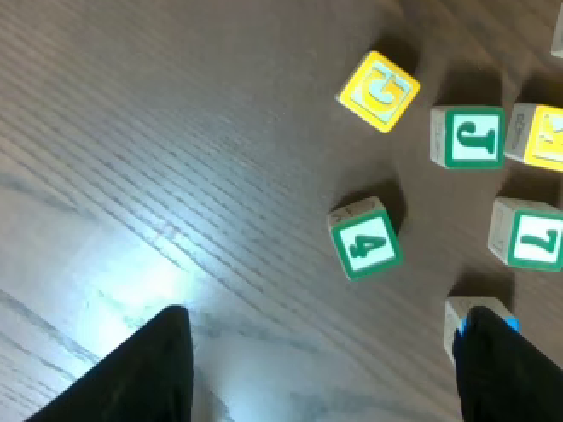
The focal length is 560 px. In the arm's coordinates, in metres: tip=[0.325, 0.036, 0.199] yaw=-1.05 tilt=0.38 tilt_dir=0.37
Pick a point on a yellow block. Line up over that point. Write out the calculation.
Yellow block: at (379, 91)
Going straight down, the gripper lands at: (296, 175)
Gap right in the picture ≈ 0.038 m
Gap up in the picture ≈ 0.045 m
Picture right, in the arm's axes = (cos(yaw), sin(yaw)) = (cos(-1.05), sin(-1.05)) = (0.498, -0.867)
Picture up, in the arm's axes = (-sin(yaw), cos(yaw)) = (0.867, 0.498)
Move = gap right · picture right + gap up · picture up = 0.038 · (0.498, -0.867) + 0.045 · (0.867, 0.498) = (0.058, -0.011) m
New position = tip + move = (0.325, 0.036) + (0.058, -0.011) = (0.383, 0.025) m
Distance to move = √(0.058² + (-0.011)²) = 0.059 m
Lined up already (within 0.02 m)? 0.059 ≥ 0.02, so no
